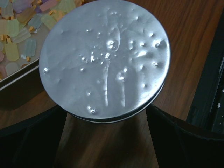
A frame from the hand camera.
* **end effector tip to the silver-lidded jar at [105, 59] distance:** 76 millimeters
